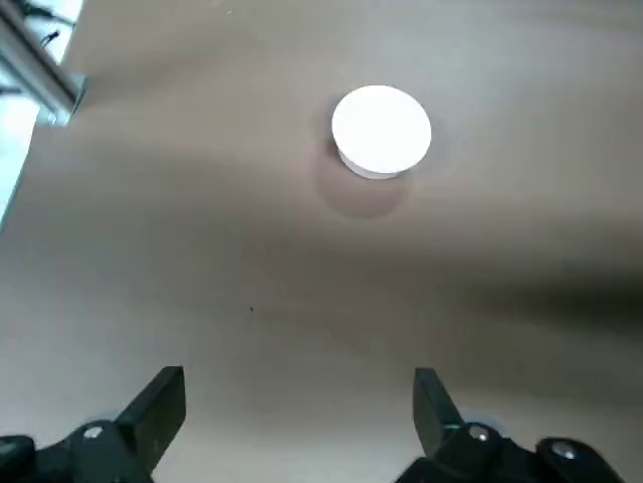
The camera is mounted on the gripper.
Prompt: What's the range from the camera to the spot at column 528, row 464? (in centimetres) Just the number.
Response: 9.2

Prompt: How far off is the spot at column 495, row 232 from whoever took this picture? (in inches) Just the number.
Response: 19.6

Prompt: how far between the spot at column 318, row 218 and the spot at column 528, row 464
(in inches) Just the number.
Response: 16.0

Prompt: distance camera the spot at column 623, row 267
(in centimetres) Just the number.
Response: 49.8

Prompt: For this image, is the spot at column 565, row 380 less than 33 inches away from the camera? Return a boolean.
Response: True

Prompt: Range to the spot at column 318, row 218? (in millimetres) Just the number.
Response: 485

